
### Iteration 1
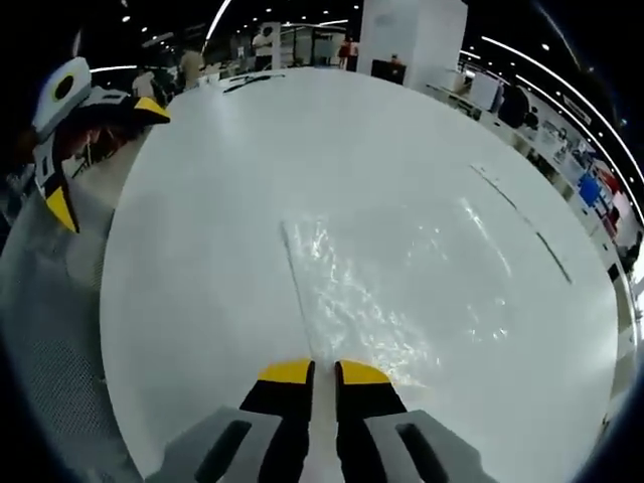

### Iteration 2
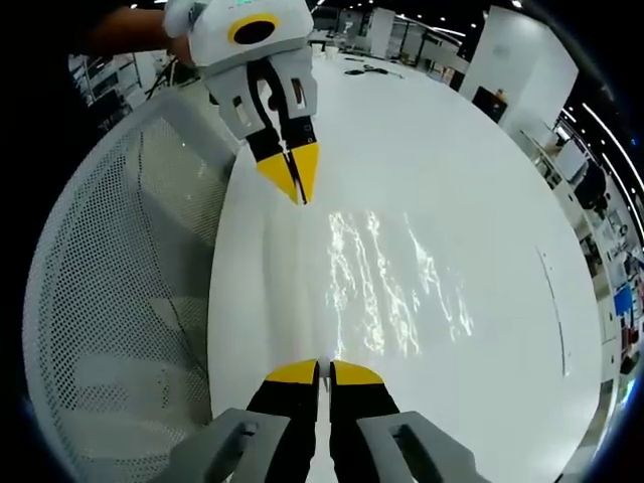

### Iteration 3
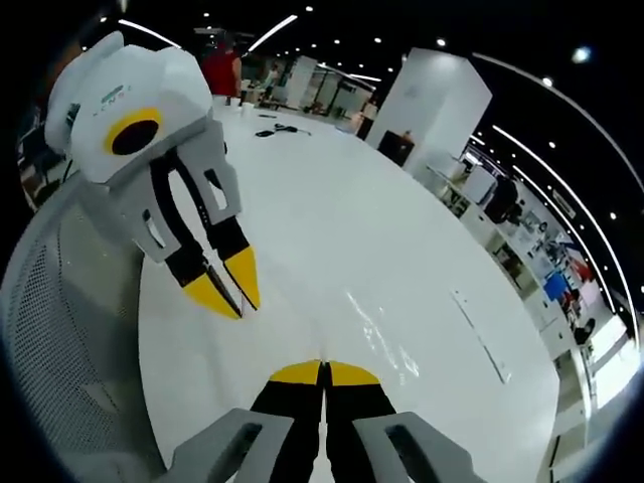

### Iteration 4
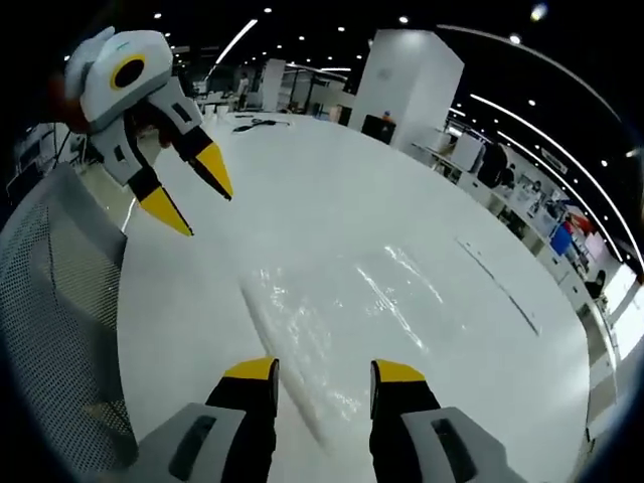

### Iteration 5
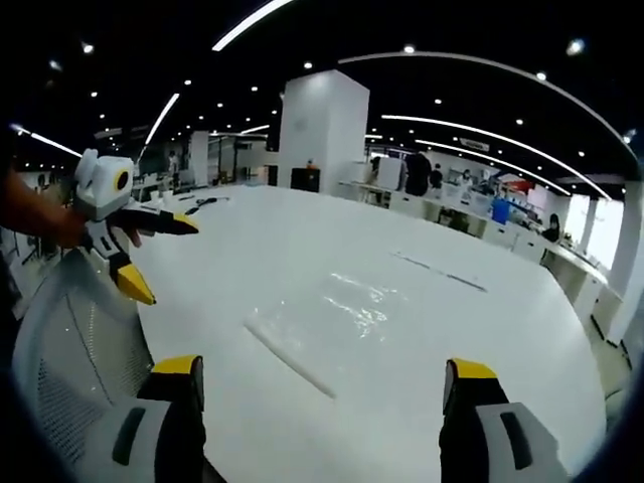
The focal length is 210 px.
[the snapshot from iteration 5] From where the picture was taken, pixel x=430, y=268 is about 51.2 cm away.
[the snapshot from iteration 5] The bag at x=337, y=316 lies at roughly 32.2 cm from the camera.
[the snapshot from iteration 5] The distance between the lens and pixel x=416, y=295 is 39.2 cm.
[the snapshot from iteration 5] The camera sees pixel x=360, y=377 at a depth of 22.4 cm.
